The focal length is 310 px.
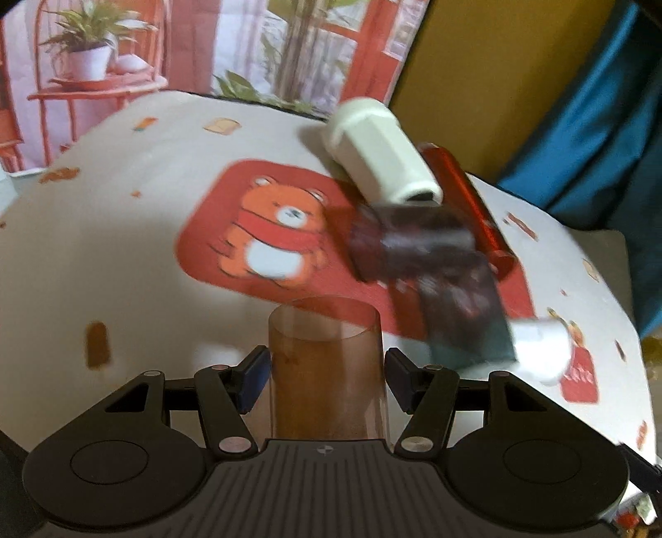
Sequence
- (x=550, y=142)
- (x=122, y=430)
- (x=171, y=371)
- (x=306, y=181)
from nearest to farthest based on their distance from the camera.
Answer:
1. (x=122, y=430)
2. (x=171, y=371)
3. (x=306, y=181)
4. (x=550, y=142)

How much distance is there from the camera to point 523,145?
41.3cm

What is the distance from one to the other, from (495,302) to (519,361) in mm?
54

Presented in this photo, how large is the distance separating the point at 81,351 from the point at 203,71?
613mm

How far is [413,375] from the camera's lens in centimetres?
10.4

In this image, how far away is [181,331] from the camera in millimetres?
200

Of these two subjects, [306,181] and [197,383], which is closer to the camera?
[197,383]

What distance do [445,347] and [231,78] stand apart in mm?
646

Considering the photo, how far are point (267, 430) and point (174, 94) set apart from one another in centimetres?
50.9

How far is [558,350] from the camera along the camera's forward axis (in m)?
0.203

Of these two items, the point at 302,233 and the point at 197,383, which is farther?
the point at 302,233

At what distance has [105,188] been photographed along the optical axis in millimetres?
255

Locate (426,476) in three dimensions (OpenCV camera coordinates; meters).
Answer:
(0.019, 0.038, 0.049)

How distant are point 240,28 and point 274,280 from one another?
549 mm

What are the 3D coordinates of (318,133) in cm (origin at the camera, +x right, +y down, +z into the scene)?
(-1.1, -20.6, 40.0)

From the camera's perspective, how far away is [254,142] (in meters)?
0.352

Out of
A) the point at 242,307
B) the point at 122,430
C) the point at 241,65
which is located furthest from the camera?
the point at 241,65

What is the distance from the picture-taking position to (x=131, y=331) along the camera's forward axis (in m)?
0.188

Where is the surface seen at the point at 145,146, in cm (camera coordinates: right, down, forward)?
(-22.3, -16.5, 30.6)

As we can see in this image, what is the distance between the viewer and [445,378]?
9.3cm

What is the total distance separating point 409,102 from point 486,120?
173mm

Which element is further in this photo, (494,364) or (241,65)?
(241,65)

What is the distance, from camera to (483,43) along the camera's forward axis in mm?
371
